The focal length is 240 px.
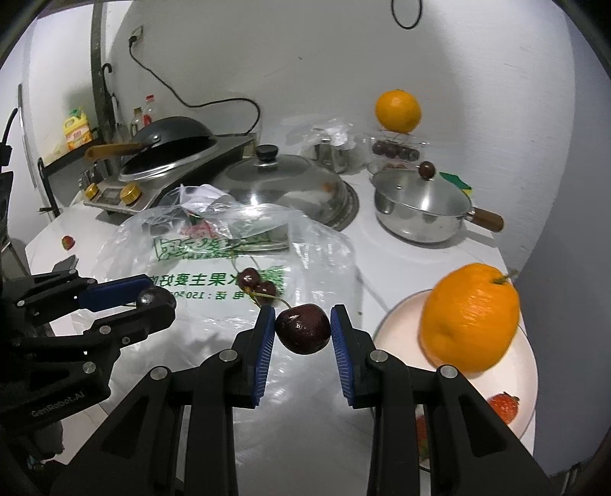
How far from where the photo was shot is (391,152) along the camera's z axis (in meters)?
0.424

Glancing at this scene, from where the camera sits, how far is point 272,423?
0.152 metres

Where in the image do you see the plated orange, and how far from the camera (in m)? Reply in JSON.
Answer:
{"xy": [471, 318], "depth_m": 0.128}

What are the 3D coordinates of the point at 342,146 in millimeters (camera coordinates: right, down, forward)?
(87, -225, 470)

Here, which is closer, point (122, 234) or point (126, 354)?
point (126, 354)

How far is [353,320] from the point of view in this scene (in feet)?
0.757

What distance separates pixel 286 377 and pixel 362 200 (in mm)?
349

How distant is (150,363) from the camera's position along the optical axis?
0.184 metres

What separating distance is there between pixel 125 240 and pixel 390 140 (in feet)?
1.585

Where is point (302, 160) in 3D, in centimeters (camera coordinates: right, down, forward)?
(0.0, -17.2, 42.7)

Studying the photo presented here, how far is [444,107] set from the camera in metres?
0.419

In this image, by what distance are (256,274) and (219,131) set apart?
2.081ft

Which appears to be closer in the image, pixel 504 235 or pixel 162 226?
pixel 162 226

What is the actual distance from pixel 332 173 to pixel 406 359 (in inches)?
12.95

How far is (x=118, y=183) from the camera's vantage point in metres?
0.395

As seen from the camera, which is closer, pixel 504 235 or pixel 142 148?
pixel 142 148

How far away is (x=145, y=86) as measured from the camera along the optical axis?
24.62 inches

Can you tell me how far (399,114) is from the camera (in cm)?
35.7
